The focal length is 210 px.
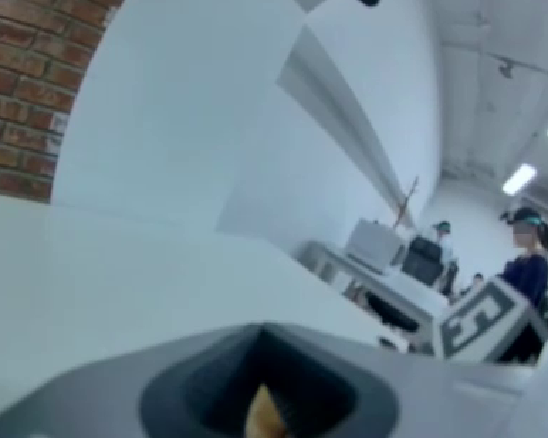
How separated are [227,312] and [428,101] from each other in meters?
2.303

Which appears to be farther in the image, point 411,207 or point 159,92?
point 411,207

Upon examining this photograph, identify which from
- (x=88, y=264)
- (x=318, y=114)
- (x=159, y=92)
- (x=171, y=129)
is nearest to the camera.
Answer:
(x=88, y=264)

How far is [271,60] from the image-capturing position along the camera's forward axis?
481 mm

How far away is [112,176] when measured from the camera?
1.174 feet

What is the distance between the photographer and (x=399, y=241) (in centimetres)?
106.6

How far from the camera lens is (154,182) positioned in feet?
1.386

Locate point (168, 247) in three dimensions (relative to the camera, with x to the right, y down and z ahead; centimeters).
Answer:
(-20.8, 5.7, 39.0)

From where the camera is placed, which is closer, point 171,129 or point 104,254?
point 104,254

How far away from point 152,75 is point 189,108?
10.2 cm

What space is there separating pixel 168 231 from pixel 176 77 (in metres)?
0.334

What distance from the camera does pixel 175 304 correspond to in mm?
261

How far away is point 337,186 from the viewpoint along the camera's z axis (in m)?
1.296

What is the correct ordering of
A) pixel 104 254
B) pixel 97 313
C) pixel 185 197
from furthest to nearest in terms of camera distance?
pixel 185 197
pixel 104 254
pixel 97 313

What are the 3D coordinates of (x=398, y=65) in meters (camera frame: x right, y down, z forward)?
(0.721, -0.868, 0.985)

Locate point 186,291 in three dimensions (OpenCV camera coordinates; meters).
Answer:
(-0.131, 0.110, 0.299)

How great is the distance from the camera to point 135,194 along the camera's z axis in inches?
15.93

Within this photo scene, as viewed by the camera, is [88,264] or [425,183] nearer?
[88,264]

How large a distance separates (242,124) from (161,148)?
0.211m

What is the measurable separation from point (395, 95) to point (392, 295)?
1100mm

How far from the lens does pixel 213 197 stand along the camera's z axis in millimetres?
548

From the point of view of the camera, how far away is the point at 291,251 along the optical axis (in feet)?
4.078

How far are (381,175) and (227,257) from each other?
1.696 m
